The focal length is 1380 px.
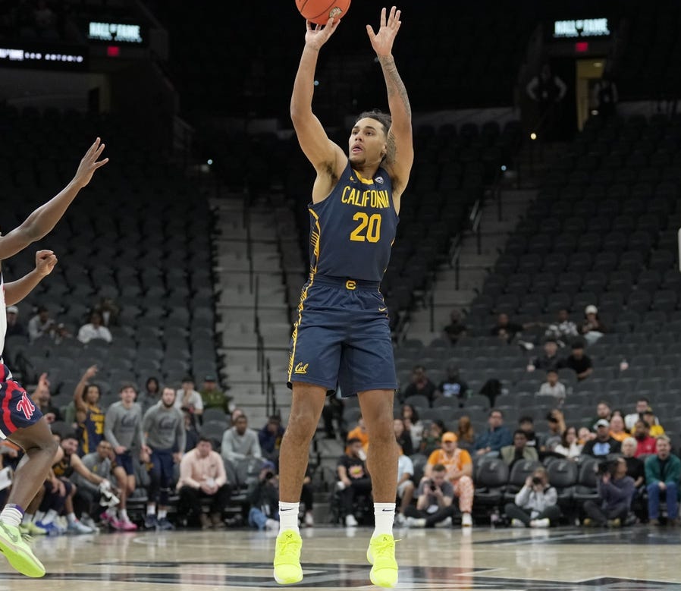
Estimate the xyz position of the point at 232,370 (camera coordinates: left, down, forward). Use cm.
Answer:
(177, 123, 2270)

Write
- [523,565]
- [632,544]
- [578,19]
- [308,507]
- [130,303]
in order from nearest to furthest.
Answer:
[523,565], [632,544], [308,507], [130,303], [578,19]

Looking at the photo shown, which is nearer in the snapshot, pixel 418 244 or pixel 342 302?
pixel 342 302

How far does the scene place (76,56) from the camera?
2660 centimetres

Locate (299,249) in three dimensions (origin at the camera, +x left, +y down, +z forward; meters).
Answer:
(0.76, -0.87, 25.85)

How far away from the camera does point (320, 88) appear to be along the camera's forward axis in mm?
30180

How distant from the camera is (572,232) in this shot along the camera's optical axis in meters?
23.7

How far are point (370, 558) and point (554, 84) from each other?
2387 centimetres

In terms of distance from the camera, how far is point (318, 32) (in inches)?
270

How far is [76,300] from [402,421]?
5.91m

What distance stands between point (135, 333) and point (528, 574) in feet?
40.5

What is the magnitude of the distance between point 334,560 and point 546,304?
12029 mm

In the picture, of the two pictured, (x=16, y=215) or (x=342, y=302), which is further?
(x=16, y=215)

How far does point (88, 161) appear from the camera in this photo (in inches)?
283

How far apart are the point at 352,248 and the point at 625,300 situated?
51.0ft

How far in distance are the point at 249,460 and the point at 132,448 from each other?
151 cm

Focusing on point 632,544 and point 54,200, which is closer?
point 54,200

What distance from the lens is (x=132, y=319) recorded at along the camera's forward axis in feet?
69.9

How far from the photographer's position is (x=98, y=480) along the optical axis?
629 inches

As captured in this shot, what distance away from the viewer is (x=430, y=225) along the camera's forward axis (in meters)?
25.2

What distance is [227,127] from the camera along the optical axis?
99.5 ft

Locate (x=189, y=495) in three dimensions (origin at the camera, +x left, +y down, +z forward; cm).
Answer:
(188, 248, 1723)

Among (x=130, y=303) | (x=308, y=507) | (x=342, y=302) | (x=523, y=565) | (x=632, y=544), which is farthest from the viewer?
(x=130, y=303)
